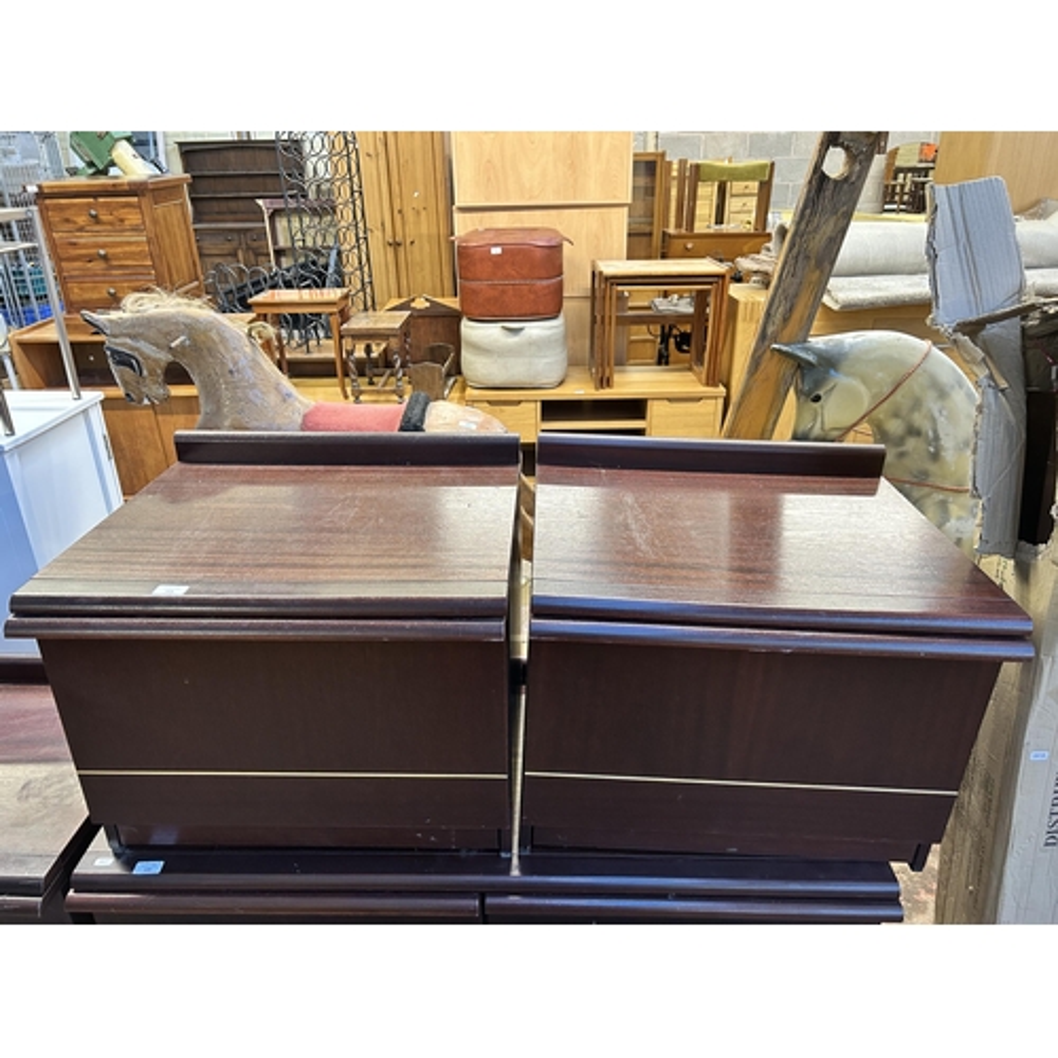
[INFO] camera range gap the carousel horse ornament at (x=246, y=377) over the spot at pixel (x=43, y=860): 3 feet
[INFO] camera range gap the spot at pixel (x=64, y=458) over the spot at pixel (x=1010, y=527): 4 feet
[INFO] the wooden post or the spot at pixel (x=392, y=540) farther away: the wooden post
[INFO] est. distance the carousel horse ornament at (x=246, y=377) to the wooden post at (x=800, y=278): 4 feet
